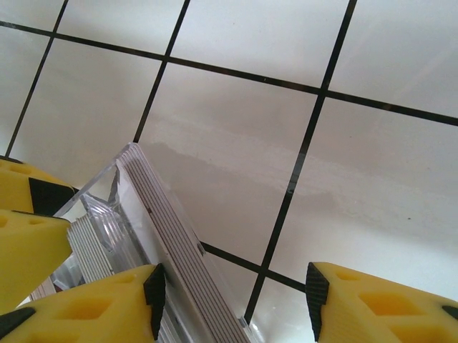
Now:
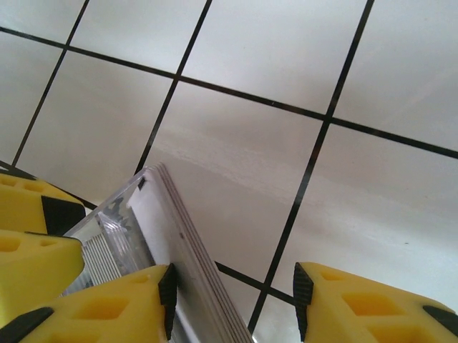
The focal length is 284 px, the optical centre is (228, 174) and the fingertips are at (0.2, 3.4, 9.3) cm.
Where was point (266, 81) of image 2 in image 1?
[257, 57]
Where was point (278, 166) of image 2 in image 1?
[272, 145]
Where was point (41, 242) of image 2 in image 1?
[29, 221]
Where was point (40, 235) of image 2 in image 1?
[27, 214]
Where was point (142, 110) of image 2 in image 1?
[131, 96]
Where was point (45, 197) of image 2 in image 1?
[32, 179]
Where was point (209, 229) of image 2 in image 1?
[203, 212]
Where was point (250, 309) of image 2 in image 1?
[248, 293]
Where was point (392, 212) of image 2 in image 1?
[393, 188]
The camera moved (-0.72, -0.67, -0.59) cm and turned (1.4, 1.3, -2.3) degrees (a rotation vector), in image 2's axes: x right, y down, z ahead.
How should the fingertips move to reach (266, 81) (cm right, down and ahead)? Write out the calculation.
Match in image 1: (257, 57)
Lens distortion: small
With the camera's turn undone = (257, 57) rotated by (-1.4, -1.3, 2.3) degrees = (255, 66)
Parallax in y = 66 - 81 = -15 px
Pixels from centre = 66 - 174 = -108 px
Depth = (focal length · move down - pixels from centre · move ahead) / parallax = (284 · (-0.67) - (-108) · (-0.59)) / (-15) = (-190.28 - 63.72) / (-15) = -254 / (-15) = 16.9 cm
Right of the camera = (x - centre x) · depth / focal length = (266 - 228) · 16.9 / 284 = 2.3 cm
Down from the camera = (y - centre y) · depth / focal length = (81 - 174) · 16.9 / 284 = -5.5 cm
From the fingertips = (right, down, depth) - fingertips = (2.3, -5.5, 16.9) - (0.2, 3.4, 9.3) = (2.1, -8.9, 7.6) cm
Between the fingers? no
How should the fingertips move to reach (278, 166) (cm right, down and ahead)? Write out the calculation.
Match in image 1: (272, 145)
Lens distortion: small
With the camera's turn undone = (272, 145) rotated by (-1.4, -1.3, 2.3) degrees = (266, 154)
Parallax in x = 266 - 278 = -12 px
Pixels from centre = 266 - 228 = 38 px
Depth = (focal length · move right - pixels from centre · move ahead) / parallax = (284 · (-0.72) - 38 · (-0.59)) / (-12) = (-204.48 - (-22.42)) / (-12) = -182.06 / (-12) = 15.2 cm
Right of the camera = (x - centre x) · depth / focal length = (278 - 228) · 15.2 / 284 = 2.7 cm
Down from the camera = (y - centre y) · depth / focal length = (166 - 174) · 15.2 / 284 = -0.4 cm
From the fingertips = (right, down, depth) - fingertips = (2.7, -0.4, 15.2) - (0.2, 3.4, 9.3) = (2.5, -3.8, 5.9) cm
Between the fingers? no
